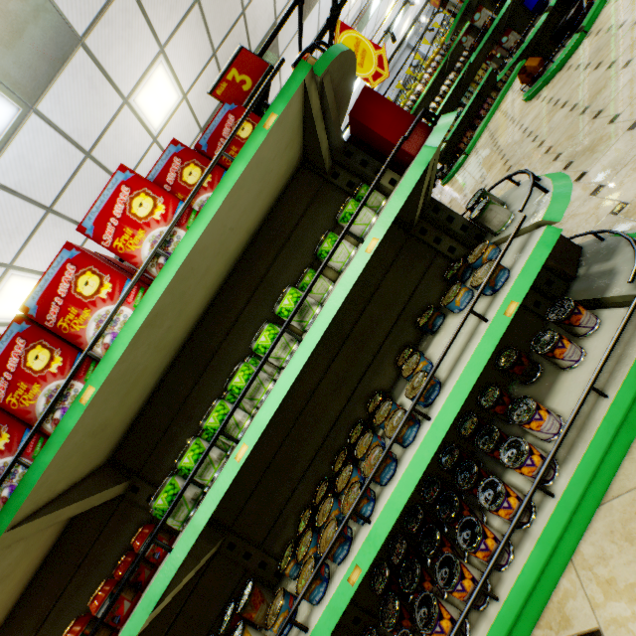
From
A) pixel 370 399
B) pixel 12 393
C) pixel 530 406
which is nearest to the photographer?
pixel 12 393

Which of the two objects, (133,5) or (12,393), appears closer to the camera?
(12,393)

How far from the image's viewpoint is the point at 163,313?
1283mm

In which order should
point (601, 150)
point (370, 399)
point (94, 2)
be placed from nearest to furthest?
1. point (370, 399)
2. point (601, 150)
3. point (94, 2)

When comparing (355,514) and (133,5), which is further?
(133,5)

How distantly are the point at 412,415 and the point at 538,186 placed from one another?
1.19 metres

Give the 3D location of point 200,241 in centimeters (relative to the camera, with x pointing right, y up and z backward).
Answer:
(-45, 29, -122)

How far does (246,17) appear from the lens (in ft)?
18.0

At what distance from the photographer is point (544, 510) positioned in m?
1.29

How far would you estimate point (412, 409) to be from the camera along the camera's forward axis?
1261 mm

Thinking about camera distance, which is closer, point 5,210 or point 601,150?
point 601,150

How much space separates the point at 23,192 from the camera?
3.76 metres

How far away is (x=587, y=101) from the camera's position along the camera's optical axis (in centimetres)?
354

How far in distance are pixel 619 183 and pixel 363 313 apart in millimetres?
2141

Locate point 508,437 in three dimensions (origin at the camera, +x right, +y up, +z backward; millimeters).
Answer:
(919, -578, -1535)

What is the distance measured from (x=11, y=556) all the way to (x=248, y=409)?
1081 mm

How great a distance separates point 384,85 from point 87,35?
20.4 metres

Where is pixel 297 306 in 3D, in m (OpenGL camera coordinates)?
(-0.08, 0.04, -1.25)

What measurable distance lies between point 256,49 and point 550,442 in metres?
7.91

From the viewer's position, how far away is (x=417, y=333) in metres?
1.86

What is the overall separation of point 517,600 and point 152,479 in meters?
1.76

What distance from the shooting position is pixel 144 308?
117 cm

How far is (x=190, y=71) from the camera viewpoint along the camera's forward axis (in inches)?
198
